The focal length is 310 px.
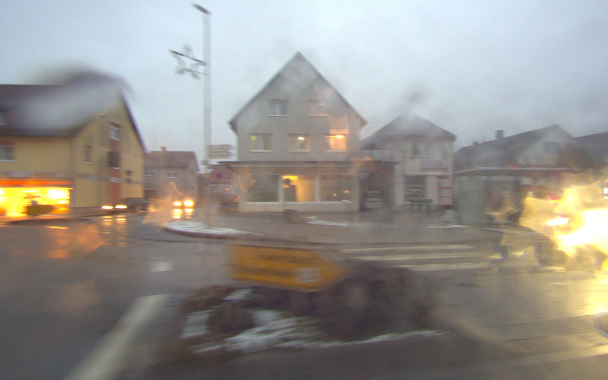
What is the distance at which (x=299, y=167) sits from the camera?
25.6 metres

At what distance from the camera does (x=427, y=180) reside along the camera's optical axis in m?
27.4

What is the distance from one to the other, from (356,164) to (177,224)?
16.8 m

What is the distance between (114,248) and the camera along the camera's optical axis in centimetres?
777

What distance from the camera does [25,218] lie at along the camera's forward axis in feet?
52.2

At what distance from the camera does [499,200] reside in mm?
14212

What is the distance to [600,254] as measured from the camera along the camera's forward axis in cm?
760

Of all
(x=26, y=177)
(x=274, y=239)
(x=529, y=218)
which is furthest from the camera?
(x=26, y=177)

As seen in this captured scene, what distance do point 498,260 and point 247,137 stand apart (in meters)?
21.2

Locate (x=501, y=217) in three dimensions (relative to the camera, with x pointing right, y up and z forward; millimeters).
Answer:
(8811, -1073, 14100)

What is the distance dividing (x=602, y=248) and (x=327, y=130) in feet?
65.3

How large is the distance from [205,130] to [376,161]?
53.9 ft

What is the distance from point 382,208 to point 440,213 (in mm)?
15140

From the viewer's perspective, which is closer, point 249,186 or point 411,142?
point 249,186

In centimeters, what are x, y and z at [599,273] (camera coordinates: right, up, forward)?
(543, -145, 576)

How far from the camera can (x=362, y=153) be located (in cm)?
2604

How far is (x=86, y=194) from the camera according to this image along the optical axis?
26445 millimetres

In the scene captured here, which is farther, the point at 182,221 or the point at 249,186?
the point at 249,186

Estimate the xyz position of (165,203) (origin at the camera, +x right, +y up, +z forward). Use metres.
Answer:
(-19.95, -1.54, 44.18)

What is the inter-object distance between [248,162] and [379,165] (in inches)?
456

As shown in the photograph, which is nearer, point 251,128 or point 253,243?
point 253,243

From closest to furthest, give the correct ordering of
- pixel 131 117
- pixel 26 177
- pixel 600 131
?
1. pixel 26 177
2. pixel 131 117
3. pixel 600 131

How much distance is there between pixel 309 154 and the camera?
1004 inches
